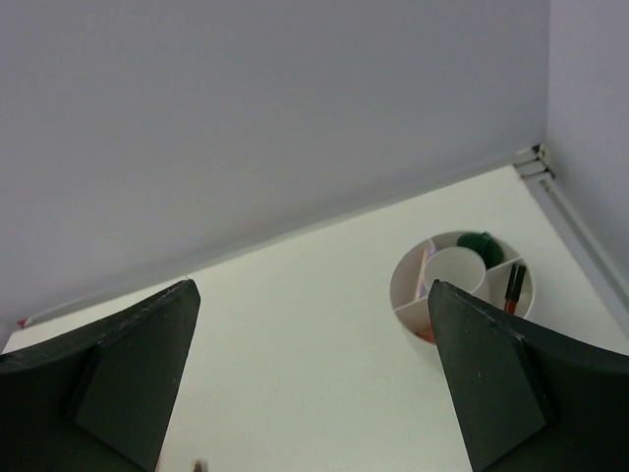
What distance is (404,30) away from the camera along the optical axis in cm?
48.3

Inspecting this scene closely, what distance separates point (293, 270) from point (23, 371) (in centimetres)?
58.5

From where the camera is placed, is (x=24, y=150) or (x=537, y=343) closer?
(x=537, y=343)

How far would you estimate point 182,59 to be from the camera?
49.4cm

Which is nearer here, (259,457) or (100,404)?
(100,404)

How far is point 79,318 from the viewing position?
2.578ft

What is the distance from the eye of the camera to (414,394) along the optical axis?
1.463ft

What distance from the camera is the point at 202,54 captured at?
1.611 feet

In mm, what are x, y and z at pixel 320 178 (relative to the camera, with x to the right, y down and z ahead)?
(16, -94, 650)

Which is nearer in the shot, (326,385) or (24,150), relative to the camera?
(326,385)

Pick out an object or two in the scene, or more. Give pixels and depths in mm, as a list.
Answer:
- white divided bowl (396, 287): 445 mm
- green disc (479, 243): 434 mm

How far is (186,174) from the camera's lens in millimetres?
629

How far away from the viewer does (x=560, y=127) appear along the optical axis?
54.8 centimetres

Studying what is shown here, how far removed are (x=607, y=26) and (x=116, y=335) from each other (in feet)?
1.66

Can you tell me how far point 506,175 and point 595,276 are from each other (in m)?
0.20

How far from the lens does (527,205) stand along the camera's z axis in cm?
54.3

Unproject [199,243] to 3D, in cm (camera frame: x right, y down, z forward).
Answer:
(-21.7, 1.7, 75.2)

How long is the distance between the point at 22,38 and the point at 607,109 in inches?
27.12
